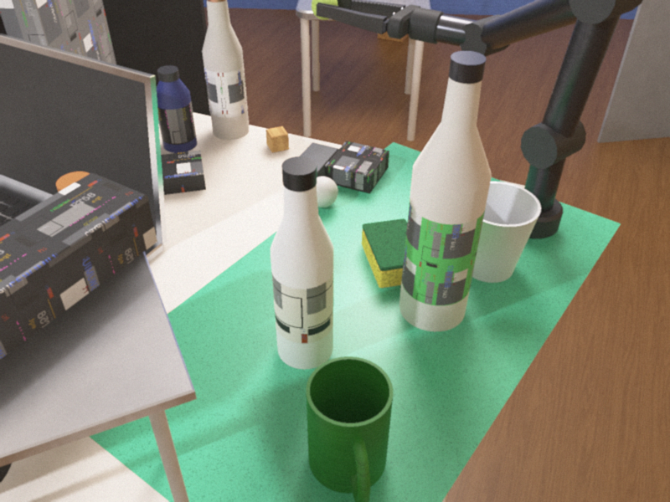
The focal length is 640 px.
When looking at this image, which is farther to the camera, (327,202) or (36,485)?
(327,202)

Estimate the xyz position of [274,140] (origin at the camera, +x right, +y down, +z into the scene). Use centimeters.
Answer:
(-9.4, -17.2, 98.9)

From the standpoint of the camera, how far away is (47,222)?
358mm

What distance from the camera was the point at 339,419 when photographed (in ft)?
1.98

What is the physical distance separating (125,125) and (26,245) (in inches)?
17.20

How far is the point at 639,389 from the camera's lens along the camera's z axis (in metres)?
1.46

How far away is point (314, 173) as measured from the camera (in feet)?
1.77

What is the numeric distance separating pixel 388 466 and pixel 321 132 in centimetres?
190.1

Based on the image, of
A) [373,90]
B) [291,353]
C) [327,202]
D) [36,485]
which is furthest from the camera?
[373,90]

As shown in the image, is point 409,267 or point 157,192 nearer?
point 409,267

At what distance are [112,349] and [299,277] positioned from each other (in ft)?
0.87

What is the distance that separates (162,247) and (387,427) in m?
0.41

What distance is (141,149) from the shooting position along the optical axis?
2.466ft

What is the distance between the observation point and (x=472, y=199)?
600 mm

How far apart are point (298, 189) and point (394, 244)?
0.850 feet

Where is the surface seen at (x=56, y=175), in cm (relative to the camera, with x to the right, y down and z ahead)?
(-37.2, -10.1, 85.1)

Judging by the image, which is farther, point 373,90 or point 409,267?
point 373,90

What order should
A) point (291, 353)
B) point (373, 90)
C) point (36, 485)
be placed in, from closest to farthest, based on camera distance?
point (36, 485), point (291, 353), point (373, 90)

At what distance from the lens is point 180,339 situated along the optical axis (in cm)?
69.9

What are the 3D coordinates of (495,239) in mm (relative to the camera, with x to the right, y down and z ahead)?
(181, -13, 719)

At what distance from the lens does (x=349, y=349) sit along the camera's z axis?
690 mm

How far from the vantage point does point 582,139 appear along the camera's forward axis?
77.1cm

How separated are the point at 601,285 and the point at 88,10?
4.651 feet
